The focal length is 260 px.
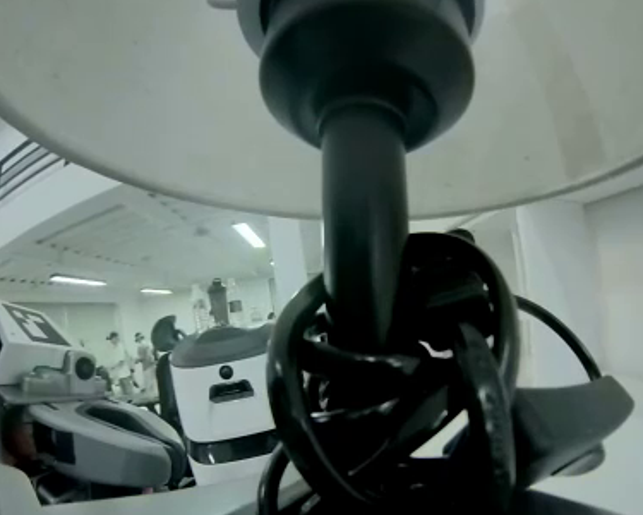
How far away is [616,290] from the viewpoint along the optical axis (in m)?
0.35

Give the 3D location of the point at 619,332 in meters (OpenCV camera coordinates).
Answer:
(0.655, 0.126, 0.325)

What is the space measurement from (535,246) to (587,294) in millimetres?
202

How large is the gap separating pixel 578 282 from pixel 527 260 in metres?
0.17

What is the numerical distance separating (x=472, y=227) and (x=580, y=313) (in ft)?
1.13

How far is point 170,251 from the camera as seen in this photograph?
3844 mm

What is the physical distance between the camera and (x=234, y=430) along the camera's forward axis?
0.84 metres

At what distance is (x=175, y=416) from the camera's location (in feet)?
3.42

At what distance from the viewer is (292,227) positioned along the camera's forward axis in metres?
1.91

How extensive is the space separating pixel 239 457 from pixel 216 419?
178 mm

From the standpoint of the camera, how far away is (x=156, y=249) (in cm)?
374.9

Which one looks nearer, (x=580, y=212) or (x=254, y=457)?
(x=580, y=212)

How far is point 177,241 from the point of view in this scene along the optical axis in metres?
3.65

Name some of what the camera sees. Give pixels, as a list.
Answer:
- black cord (395, 393)

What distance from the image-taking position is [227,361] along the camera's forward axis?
0.91 m

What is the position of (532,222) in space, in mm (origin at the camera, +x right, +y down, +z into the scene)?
(407, -92, 416)

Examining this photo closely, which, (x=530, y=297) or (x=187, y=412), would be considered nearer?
(x=530, y=297)

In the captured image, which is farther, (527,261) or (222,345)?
(222,345)
